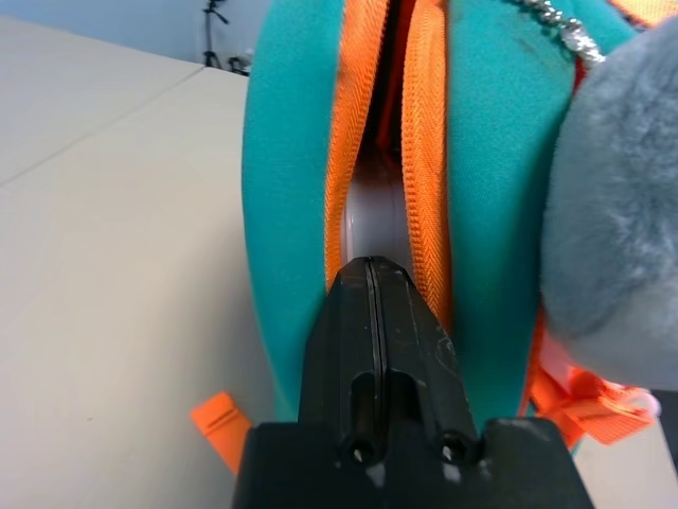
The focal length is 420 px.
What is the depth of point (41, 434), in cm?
22.8
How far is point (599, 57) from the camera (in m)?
0.09
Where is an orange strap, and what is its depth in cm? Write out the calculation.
Location: (219, 421)
Opposite edges: (211, 444), (246, 417)
Apparent size = √((246 − 211)² + (444 − 417)²) = 44 px
Physical size ≈ 2.4 cm
Distance from the camera = focal length × physical size ÷ apparent size = 420 × 2.4 ÷ 44 = 22.9 cm
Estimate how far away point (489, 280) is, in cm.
10.3
